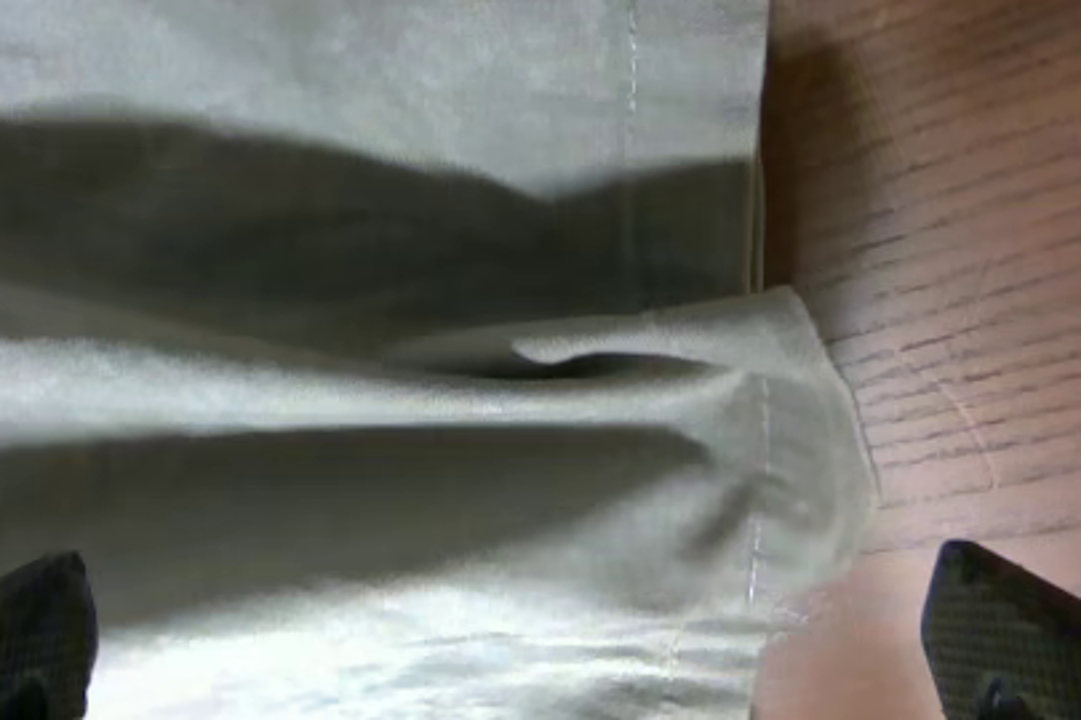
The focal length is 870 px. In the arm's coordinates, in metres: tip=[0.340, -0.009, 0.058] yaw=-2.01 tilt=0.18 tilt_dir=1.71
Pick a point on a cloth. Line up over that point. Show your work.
Cloth: at (209, 214)
Spot straight below the gripper: (556, 332)
Error right in the image ~ -0.063 m
Error up in the image ~ 0.014 m
Image right, in the arm's axes = (cos(yaw), sin(yaw)) = (cos(-2.01), sin(-2.01)) = (-0.425, -0.905)
Image up, in the arm's axes = (-sin(yaw), cos(yaw)) = (0.905, -0.425)
Move = error right * image right + error up * image up = -0.063 * (-0.425, -0.905) + 0.014 * (0.905, -0.425) = (0.039, 0.051) m
Target = tip + move = (0.340, -0.009) + (0.039, 0.051) = (0.379, 0.042) m
Distance to move = sqrt(0.039**2 + 0.051**2) = 0.064 m
Lined up before the move (within 0.02 m)? 0.064 >= 0.02, so no
